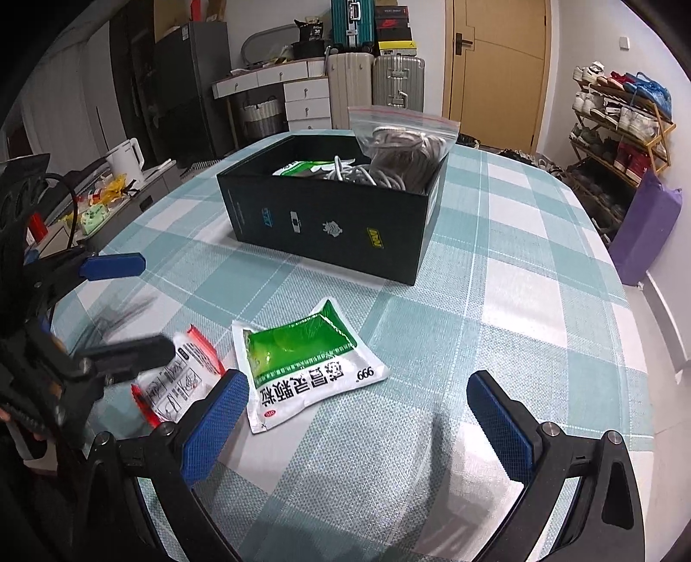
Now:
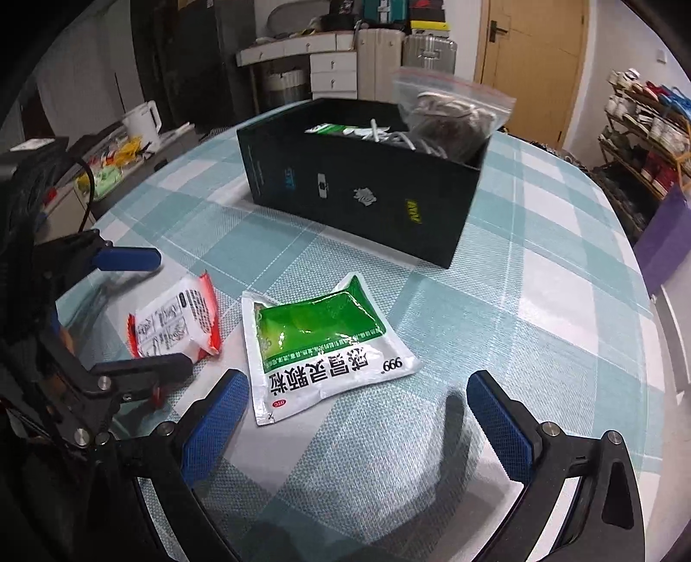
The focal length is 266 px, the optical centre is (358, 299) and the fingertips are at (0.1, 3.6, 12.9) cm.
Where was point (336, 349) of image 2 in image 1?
[315, 364]
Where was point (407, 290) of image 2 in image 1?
[376, 308]
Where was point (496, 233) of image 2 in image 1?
[459, 247]
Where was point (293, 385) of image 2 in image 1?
[280, 397]
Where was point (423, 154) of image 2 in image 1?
[378, 187]
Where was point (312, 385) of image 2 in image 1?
[297, 396]
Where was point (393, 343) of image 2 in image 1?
[364, 355]
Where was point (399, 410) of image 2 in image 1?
[374, 412]
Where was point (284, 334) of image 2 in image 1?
[270, 354]
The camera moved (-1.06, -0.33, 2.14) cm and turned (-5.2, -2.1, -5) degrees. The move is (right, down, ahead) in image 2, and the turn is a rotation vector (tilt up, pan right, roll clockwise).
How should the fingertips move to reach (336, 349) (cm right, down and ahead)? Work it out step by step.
Same point in image 1: (315, 364)
Lens distortion: small
With the camera's turn undone = (315, 364) rotated by (5.2, 2.1, 5) degrees = (321, 335)
Shift in x = 321 - 336 = -15 px
Pixels from centre = 321 - 358 = -37 px
Depth = (focal length × move right - pixels from centre × move ahead) / shift = (266 × (-1.06) - (-37) × 2.14) / (-15) = (-281.96 - (-79.18)) / (-15) = -202.78 / (-15) = 13.5 cm
Right of the camera = (x - centre x) × depth / focal length = (336 - 358) × 13.5 / 266 = -1.1 cm
Down from the camera = (y - centre y) × depth / focal length = (349 - 299) × 13.5 / 266 = 2.5 cm
Offset = (right, down, depth) - fingertips = (-1.1, 2.5, 13.5) - (0.1, 3.6, 12.9) = (-1.2, -1.1, 0.6) cm
Between the fingers? maybe
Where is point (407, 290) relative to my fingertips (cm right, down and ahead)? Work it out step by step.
Same point in image 1: (376, 308)
Lens distortion: small
With the camera's turn undone = (376, 308) rotated by (5.2, 2.1, 5) degrees = (386, 286)
Shift in x = 386 - 407 = -21 px
Pixels from centre = 386 - 358 = 28 px
Depth = (focal length × move right - pixels from centre × move ahead) / shift = (266 × (-1.06) - 28 × 2.14) / (-21) = (-281.96 - 59.92) / (-21) = -341.88 / (-21) = 16.3 cm
Right of the camera = (x - centre x) × depth / focal length = (407 - 358) × 16.3 / 266 = 3.0 cm
Down from the camera = (y - centre y) × depth / focal length = (290 - 299) × 16.3 / 266 = -0.6 cm
Offset = (right, down, depth) - fingertips = (3.0, -0.6, 16.3) - (0.1, 3.6, 12.9) = (2.9, -4.2, 3.4) cm
Between the fingers? no
